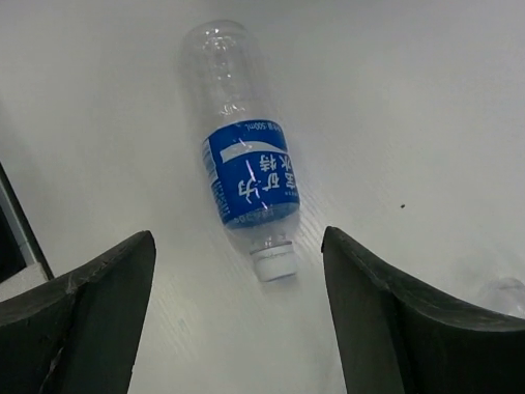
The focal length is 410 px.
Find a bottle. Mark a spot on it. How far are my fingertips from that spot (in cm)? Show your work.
Where the fingertips would meet: pixel (238, 238), depth ≈ 14.9 cm
Bottle: pixel (246, 161), depth ≈ 29.3 cm
Forward = object depth - fingertip depth = 29.3 - 14.9 = 14.4 cm
Right of the fingertips ≈ 0.1 cm
Down from the fingertips ≈ -3.7 cm
Straight-line distance = √(forward² + right² + down²) = √(14.4² + 0.1² + (-3.7)²) = 14.9 cm
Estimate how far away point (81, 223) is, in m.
0.357
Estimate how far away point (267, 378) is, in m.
0.306
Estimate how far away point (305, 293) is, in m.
0.320
